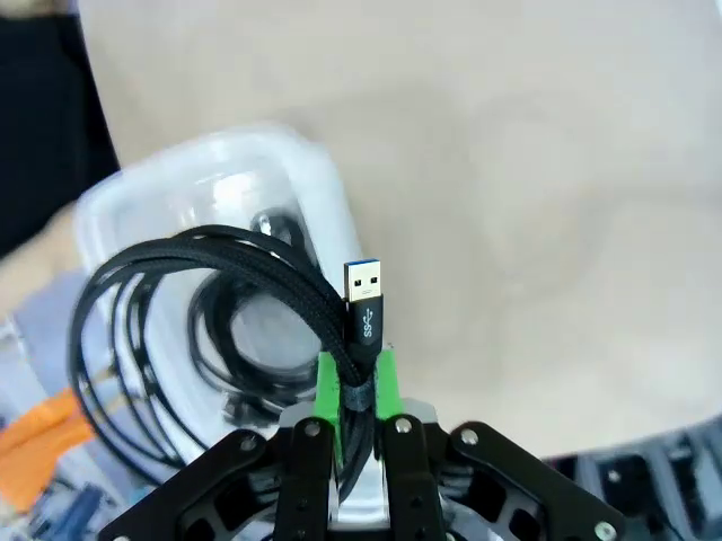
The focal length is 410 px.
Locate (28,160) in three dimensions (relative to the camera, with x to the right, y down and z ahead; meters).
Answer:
(-0.407, -0.145, 0.369)

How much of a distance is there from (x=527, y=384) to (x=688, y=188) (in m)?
0.234

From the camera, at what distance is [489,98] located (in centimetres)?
27.3

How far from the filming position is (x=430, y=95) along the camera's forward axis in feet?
0.926

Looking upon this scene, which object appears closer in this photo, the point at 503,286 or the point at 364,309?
the point at 364,309

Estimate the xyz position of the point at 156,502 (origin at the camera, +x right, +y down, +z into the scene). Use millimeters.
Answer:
(-47, 52, 77)

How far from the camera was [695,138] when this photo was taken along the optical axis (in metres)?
0.236

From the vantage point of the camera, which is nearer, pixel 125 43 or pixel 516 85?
pixel 516 85

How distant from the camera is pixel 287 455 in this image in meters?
0.098

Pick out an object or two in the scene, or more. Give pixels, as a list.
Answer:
- coiled cable [213, 304]

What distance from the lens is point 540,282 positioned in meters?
0.319

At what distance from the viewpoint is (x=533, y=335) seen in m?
0.339

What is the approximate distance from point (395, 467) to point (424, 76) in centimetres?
27.4

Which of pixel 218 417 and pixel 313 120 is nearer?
pixel 313 120

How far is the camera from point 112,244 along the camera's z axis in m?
0.293

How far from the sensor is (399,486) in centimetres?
8.4

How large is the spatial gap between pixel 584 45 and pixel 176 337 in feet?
1.409

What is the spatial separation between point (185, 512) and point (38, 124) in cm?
51.7
